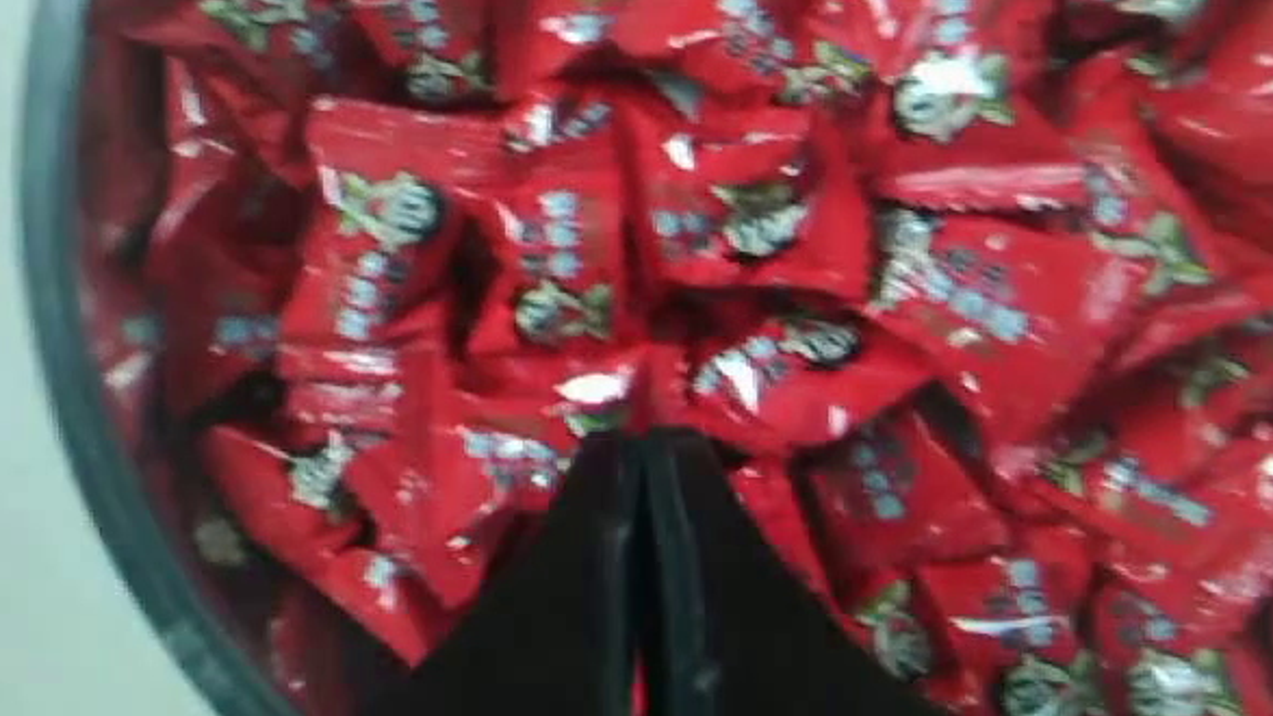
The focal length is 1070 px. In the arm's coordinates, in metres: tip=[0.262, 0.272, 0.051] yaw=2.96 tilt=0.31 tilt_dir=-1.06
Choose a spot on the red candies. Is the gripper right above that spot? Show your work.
Red candies: at (718, 211)
Going straight down, the gripper lands at: (695, 403)
Offset right in the image ≈ 0.004 m
Offset up in the image ≈ 0.029 m
Image right, in the arm's axes = (cos(yaw), sin(yaw)) = (cos(2.96), sin(2.96)) = (-0.984, 0.181)
Image up, in the arm's axes = (-sin(yaw), cos(yaw)) = (-0.181, -0.984)
Move = offset right × image right + offset up × image up = 0.004 × (-0.984, 0.181) + 0.029 × (-0.181, -0.984) = (-0.009, -0.028) m
New position = tip + move = (0.262, 0.272) + (-0.009, -0.028) = (0.253, 0.244) m
Length of the move = √((-0.009)² + (-0.028)²) = 0.029 m
Lined up (within 0.02 m)? 0.029 ≥ 0.02, so no
